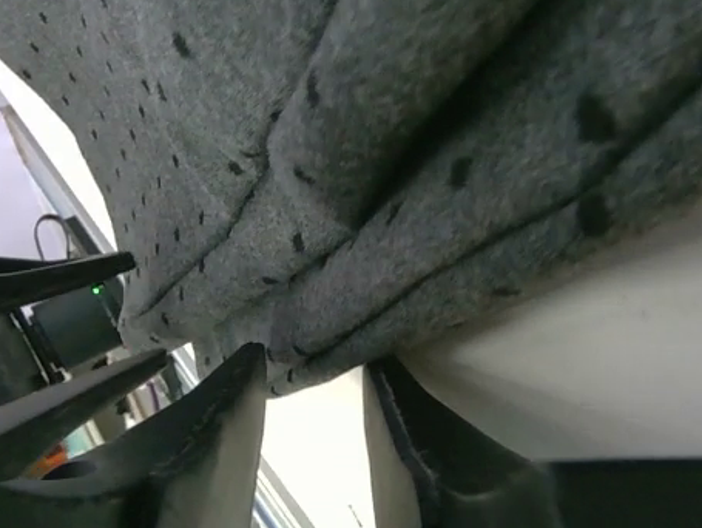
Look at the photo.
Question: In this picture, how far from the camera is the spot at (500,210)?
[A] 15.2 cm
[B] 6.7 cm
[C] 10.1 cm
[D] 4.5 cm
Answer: B

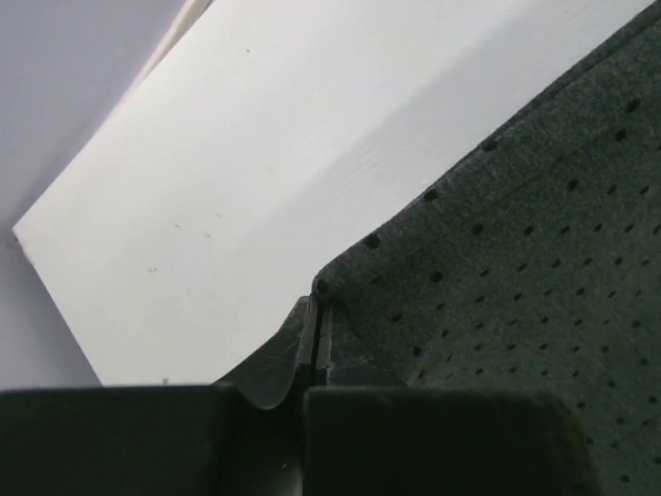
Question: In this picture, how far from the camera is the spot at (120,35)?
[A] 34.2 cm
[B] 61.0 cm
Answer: A

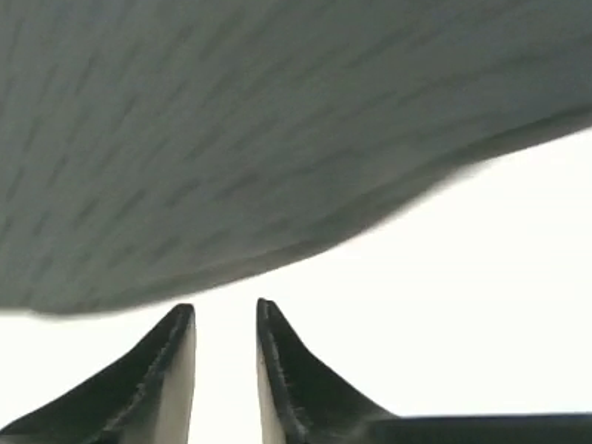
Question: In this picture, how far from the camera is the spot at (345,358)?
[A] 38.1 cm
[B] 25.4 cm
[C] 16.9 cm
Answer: B

